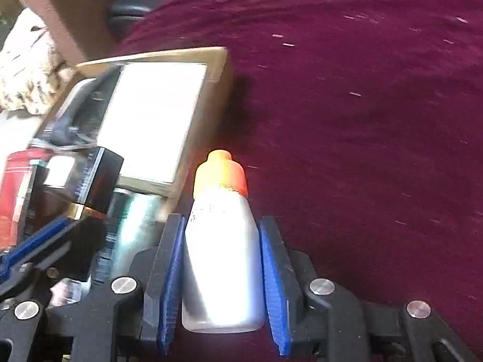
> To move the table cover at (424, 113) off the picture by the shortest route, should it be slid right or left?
right
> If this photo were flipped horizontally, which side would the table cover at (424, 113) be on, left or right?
left
